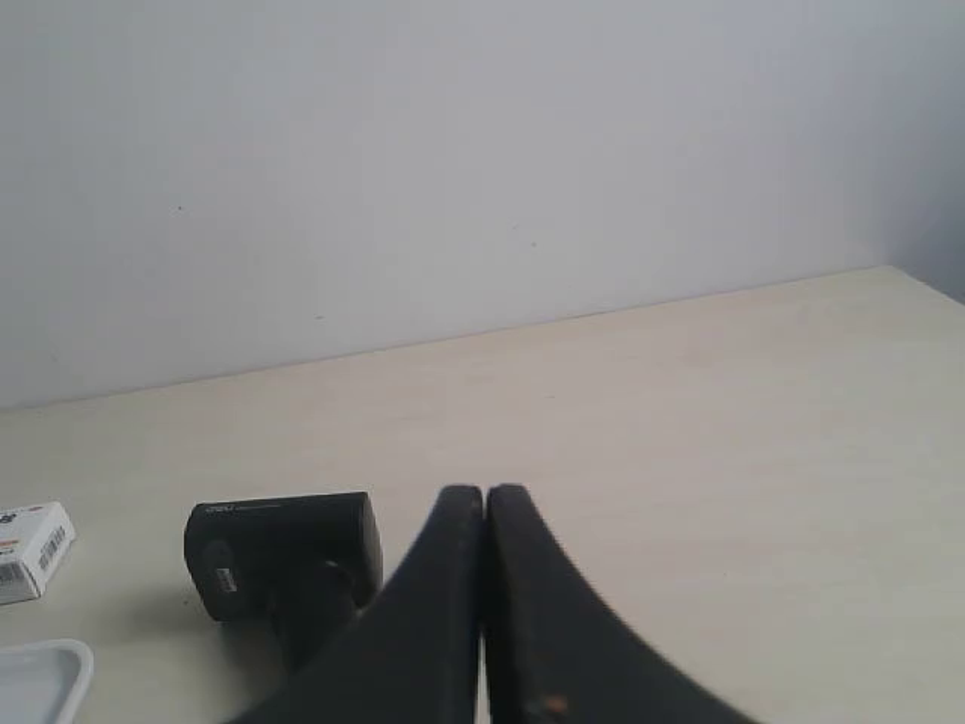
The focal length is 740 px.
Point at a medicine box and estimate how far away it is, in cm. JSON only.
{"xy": [33, 551], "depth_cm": 45.3}
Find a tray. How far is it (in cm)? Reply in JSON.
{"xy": [38, 671], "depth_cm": 39.9}
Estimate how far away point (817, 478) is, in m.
0.454
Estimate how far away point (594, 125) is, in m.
0.627
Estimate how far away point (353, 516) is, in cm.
36.5
